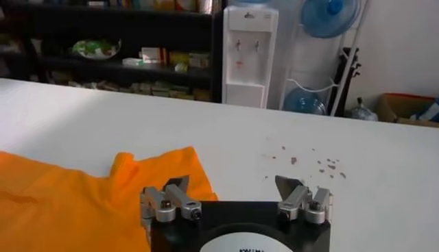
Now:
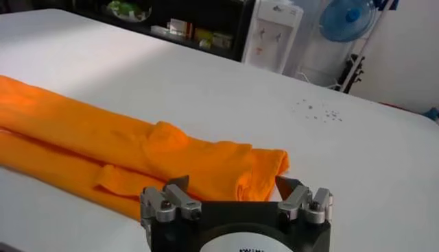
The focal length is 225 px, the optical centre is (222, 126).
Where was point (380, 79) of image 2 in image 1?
[381, 68]
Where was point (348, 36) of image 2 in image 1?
[334, 30]
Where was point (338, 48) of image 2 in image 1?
[327, 43]
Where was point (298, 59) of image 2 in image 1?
[286, 64]
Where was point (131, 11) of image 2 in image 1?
[97, 49]
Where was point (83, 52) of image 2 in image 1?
out of view
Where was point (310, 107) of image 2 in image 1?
[294, 160]
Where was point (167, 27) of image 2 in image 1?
[140, 57]
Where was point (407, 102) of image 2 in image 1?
[417, 87]
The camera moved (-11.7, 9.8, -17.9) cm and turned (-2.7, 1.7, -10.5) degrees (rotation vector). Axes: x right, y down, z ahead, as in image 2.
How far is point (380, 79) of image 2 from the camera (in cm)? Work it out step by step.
Same point in image 1: (381, 68)
Lens distortion: small
Without the rotation = (381, 68) rotated by (2.7, -1.7, 10.5) degrees = (381, 87)
Shift in y = 87 − 79 = 8 px, too small to triangulate
Depth ≈ 178.3 cm
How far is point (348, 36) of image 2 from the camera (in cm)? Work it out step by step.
Same point in image 1: (334, 30)
Lens distortion: small
Without the rotation = (334, 30) rotated by (2.7, -1.7, 10.5) degrees = (344, 41)
Shift in y = 41 − 36 = 5 px, too small to triangulate
Depth ≈ 130.8 cm
